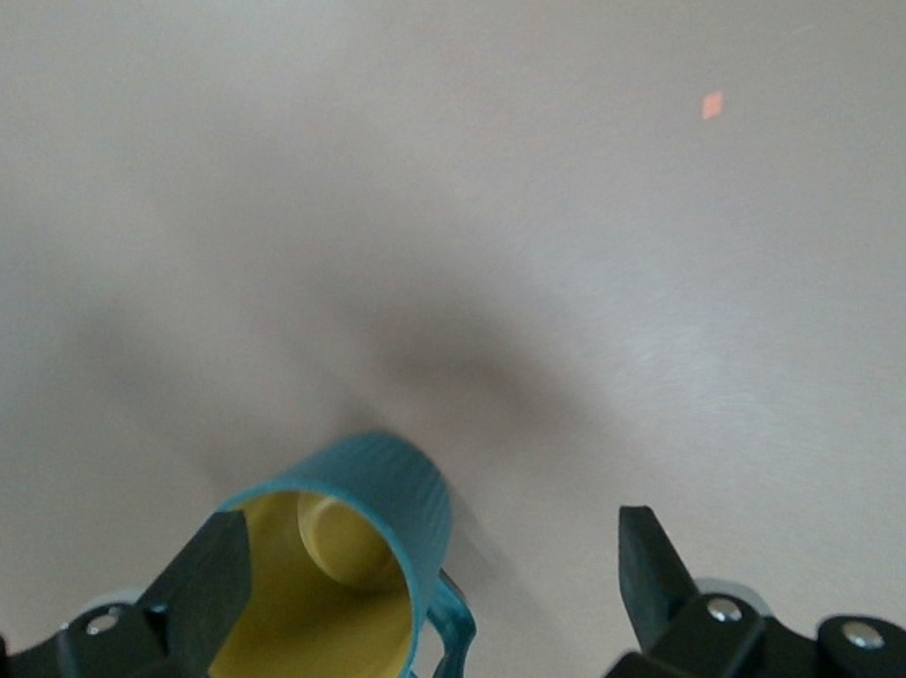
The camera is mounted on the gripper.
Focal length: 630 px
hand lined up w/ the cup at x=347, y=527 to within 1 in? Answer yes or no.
No
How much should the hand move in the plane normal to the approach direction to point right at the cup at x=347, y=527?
1.8 in to the left; 2.4 in down
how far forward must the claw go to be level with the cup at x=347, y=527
4.5 in
